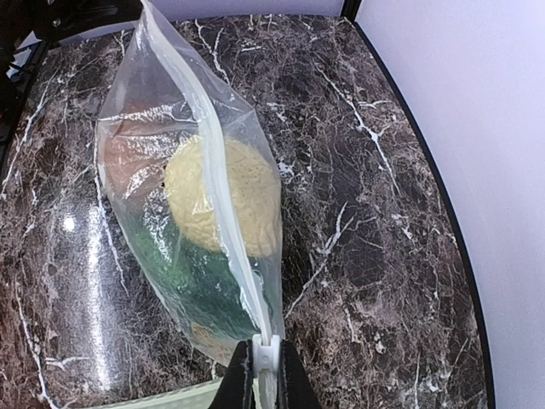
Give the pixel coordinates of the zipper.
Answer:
[220, 183]

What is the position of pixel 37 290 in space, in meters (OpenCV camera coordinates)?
(-0.301, 0.112, 0.295)

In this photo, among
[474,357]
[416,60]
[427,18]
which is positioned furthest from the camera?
[416,60]

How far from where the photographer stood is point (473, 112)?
339 millimetres

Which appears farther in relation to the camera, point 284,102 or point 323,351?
point 284,102

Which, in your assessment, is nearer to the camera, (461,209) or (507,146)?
(507,146)

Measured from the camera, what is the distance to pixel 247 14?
1.806ft

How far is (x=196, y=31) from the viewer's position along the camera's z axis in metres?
0.503

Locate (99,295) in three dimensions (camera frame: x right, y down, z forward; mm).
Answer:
(-202, 110, 305)

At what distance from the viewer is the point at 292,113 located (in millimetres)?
432

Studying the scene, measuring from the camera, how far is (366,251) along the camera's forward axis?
1.169 feet

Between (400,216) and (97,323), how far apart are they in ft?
1.379

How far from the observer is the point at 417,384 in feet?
0.955

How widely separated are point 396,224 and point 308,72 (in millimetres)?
296

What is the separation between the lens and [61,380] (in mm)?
255

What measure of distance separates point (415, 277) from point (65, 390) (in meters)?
0.475

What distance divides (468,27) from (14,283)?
0.744m

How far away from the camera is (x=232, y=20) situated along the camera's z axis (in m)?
0.525
